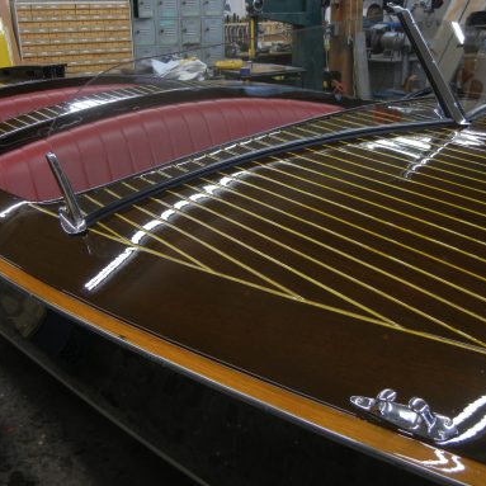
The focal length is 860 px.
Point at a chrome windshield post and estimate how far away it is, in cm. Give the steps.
Pixel: (71, 203)
Endpoints: (51, 152), (78, 234)
Apparent size = sqrt((78 - 51)^2 + (234 - 152)^2) = 86 px
True size ≈ 19.8 cm
Depth = focal length * true size / apparent size = 860 * 19.8 / 86 = 198.0 cm
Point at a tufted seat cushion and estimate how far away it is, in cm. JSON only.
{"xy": [137, 144], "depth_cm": 248.4}
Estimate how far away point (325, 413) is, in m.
1.54
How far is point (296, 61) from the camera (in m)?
2.62
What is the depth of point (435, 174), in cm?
204.5
